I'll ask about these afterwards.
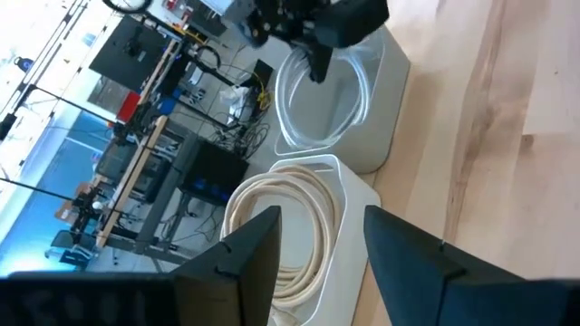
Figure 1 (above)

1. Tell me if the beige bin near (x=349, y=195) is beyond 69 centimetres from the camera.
Nope.
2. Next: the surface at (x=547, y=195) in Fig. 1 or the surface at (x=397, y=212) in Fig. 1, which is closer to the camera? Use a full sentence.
Between the surface at (x=547, y=195) in Fig. 1 and the surface at (x=397, y=212) in Fig. 1, the one more in the foreground is the surface at (x=547, y=195) in Fig. 1.
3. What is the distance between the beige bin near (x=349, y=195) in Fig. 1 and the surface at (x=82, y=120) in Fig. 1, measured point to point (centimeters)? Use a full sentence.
The direct distance between the beige bin near (x=349, y=195) in Fig. 1 and the surface at (x=82, y=120) in Fig. 1 works out to 423.8 centimetres.
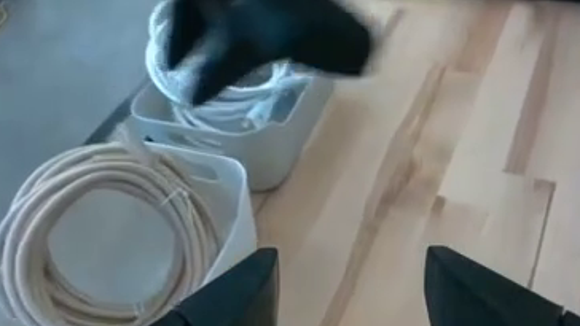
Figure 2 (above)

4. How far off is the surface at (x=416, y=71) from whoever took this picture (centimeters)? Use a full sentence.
The image puts the surface at (x=416, y=71) at a depth of 54.9 centimetres.
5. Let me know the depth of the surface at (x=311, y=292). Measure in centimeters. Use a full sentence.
In camera coordinates, the surface at (x=311, y=292) has a depth of 39.7 centimetres.
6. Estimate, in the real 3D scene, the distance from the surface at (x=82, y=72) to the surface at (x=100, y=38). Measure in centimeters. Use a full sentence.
distance from the surface at (x=82, y=72) to the surface at (x=100, y=38) is roughly 25.7 centimetres
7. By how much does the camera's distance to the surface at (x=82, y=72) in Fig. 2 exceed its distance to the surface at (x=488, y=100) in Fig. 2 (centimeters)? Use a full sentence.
Relative to the surface at (x=488, y=100) in Fig. 2, the surface at (x=82, y=72) in Fig. 2 is further back by 177.6 centimetres.
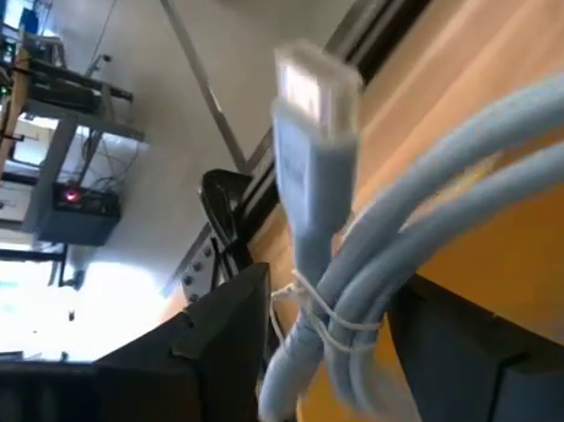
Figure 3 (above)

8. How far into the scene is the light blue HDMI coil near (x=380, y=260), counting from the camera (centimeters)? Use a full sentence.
In this image, the depth of the light blue HDMI coil near (x=380, y=260) is roughly 8.5 centimetres.
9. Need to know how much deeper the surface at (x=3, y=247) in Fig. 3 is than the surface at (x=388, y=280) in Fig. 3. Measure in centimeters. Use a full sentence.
The camera's distance to the surface at (x=3, y=247) in Fig. 3 is greater than its distance to the surface at (x=388, y=280) in Fig. 3 by 335.2 centimetres.
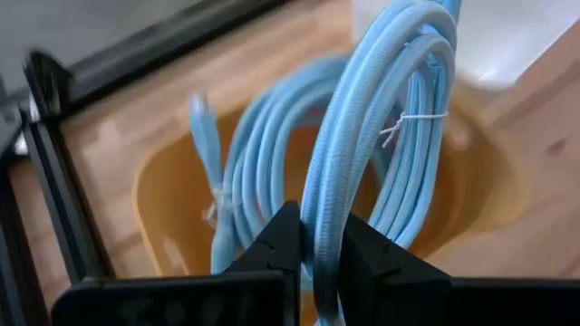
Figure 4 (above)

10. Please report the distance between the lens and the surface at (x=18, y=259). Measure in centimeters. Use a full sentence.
The camera is separated from the surface at (x=18, y=259) by 23.0 centimetres.
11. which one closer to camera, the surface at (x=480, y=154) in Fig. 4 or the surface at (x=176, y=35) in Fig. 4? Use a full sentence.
Between the surface at (x=480, y=154) in Fig. 4 and the surface at (x=176, y=35) in Fig. 4, the one that comes first in depth is the surface at (x=480, y=154) in Fig. 4.
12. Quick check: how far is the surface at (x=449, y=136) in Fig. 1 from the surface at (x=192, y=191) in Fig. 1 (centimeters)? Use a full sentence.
The distance separating the surface at (x=449, y=136) in Fig. 1 and the surface at (x=192, y=191) in Fig. 1 is roughly 248.5 centimetres.
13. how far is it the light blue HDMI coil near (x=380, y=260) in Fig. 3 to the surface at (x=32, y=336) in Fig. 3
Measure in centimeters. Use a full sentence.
In the real scene, the light blue HDMI coil near (x=380, y=260) in Fig. 3 and the surface at (x=32, y=336) in Fig. 3 are separated by 449.1 centimetres, point to point.
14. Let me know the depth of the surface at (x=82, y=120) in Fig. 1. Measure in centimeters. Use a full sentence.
Seen from the camera, the surface at (x=82, y=120) in Fig. 1 lies at a depth of 356.4 centimetres.
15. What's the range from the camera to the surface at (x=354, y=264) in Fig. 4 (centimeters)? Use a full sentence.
The distance from the camera to the surface at (x=354, y=264) in Fig. 4 is 7.1 centimetres.
